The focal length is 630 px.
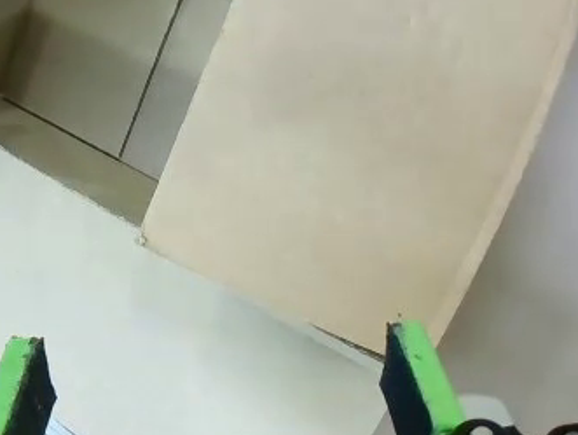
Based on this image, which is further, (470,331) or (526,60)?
(470,331)

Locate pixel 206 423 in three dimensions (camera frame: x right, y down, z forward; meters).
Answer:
(-0.037, 0.098, 0.290)

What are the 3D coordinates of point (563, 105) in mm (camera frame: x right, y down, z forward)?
(147, -56, 313)

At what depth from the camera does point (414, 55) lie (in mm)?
218

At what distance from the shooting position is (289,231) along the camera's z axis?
23.5 centimetres

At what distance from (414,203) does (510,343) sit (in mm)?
147

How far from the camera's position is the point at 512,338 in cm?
33.0

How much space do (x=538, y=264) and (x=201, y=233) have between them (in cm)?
18.9

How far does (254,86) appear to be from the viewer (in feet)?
0.737

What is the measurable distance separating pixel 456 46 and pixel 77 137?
281mm

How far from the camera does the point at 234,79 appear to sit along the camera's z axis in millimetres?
225

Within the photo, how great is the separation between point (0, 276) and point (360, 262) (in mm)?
211

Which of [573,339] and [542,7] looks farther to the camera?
[573,339]

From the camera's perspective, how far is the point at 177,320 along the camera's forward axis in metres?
0.286

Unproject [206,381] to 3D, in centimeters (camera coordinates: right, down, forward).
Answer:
(-3.6, 7.6, 28.5)

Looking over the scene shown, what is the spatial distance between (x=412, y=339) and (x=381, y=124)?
109mm

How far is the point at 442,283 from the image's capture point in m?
0.236

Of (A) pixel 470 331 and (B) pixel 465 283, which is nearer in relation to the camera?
(B) pixel 465 283

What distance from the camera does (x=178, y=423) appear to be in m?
0.296

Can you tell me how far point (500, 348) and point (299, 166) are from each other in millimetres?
178

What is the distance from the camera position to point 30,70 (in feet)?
1.376
